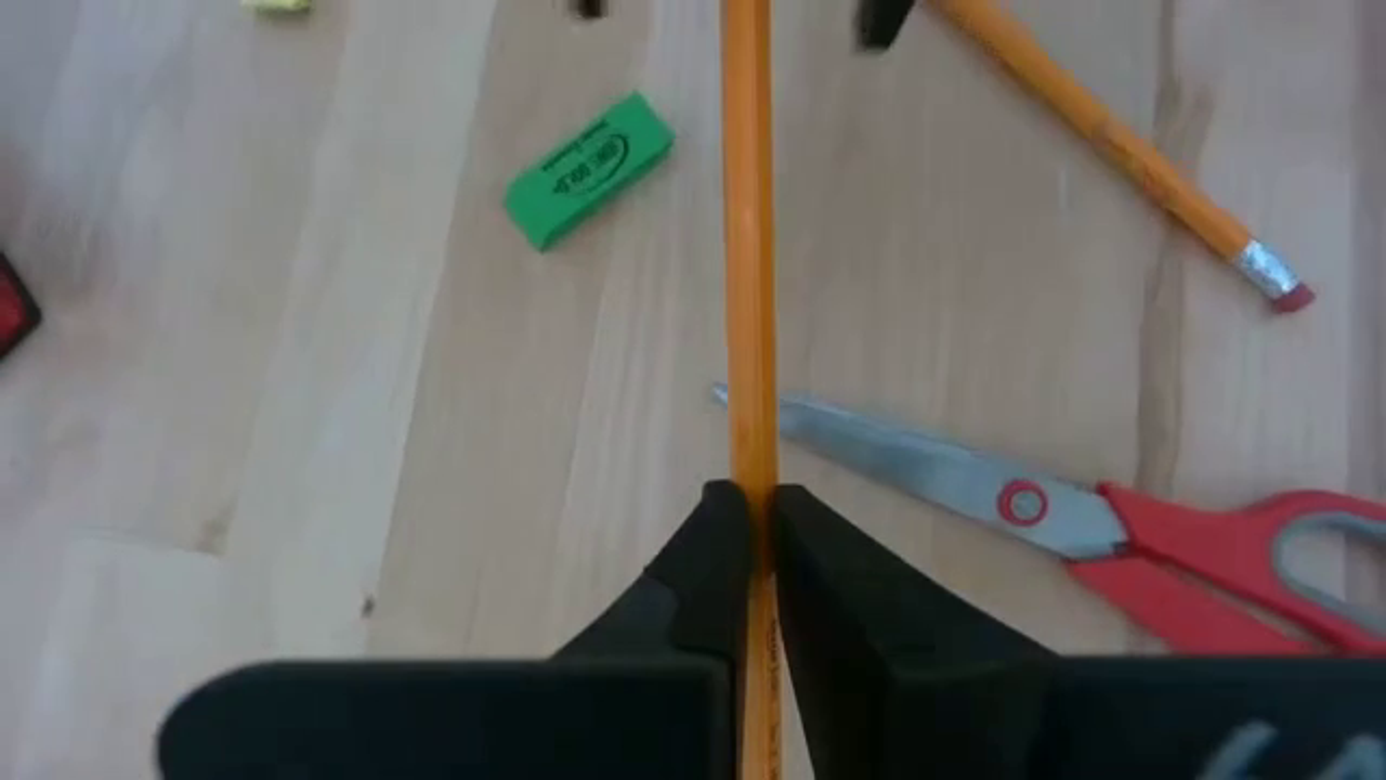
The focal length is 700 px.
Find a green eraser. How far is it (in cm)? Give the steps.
Pixel: (603, 159)
Edge pixels: (518, 223), (657, 116)
Size in pixels = √((657 − 518)² + (223 − 116)²) = 175 px
Physical size ≈ 4.8 cm
Depth = focal length × physical size / size in pixels = 700 × 4.8 / 175 = 19.2 cm
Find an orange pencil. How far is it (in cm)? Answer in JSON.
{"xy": [1012, 53], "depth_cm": 18.6}
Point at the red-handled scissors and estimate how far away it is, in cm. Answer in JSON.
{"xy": [1122, 534], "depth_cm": 16.1}
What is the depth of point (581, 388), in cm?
18.8
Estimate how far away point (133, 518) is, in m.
0.196
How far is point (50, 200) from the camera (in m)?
0.216
